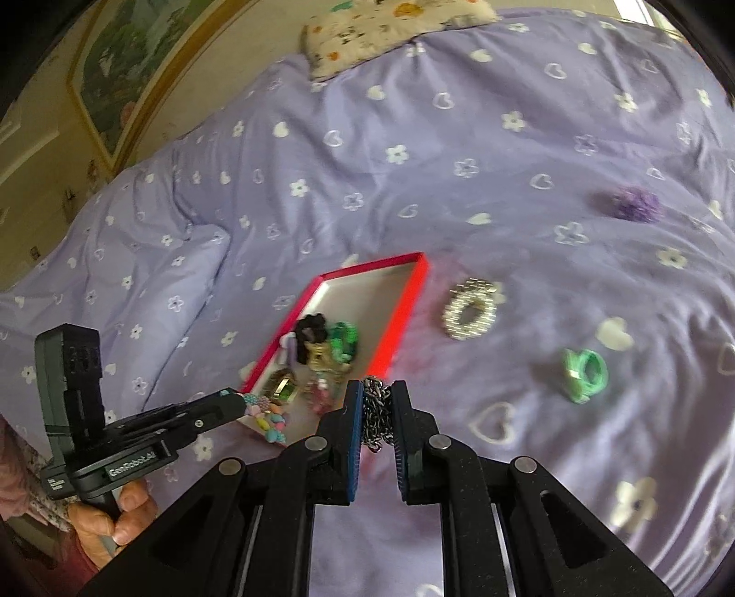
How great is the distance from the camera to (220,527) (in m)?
0.041

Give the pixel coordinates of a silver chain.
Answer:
(378, 413)

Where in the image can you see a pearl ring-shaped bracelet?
(471, 310)

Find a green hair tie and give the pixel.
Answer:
(586, 374)

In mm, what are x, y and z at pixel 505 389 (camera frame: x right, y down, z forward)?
(111, 63, 215)

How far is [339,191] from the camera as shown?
1.876ft

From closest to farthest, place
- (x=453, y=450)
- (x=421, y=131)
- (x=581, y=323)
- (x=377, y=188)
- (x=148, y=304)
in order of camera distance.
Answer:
(x=453, y=450) < (x=581, y=323) < (x=421, y=131) < (x=377, y=188) < (x=148, y=304)

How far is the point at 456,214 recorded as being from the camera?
16.39 inches

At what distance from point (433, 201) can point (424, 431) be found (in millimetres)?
460

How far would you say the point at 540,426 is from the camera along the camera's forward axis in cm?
17.5

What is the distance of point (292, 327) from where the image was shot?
1.450 ft

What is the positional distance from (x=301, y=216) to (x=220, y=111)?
1.690 ft

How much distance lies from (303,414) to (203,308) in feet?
1.914

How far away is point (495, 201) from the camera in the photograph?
395 mm

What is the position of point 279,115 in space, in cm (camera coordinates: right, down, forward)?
(-21.3, -45.4, 50.1)

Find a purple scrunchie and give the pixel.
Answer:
(632, 205)

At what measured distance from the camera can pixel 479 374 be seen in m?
0.238

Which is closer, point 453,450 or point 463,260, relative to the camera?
point 453,450

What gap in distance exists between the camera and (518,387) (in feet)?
0.686

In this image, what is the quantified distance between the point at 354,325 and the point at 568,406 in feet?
0.911

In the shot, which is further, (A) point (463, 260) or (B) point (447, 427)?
(A) point (463, 260)
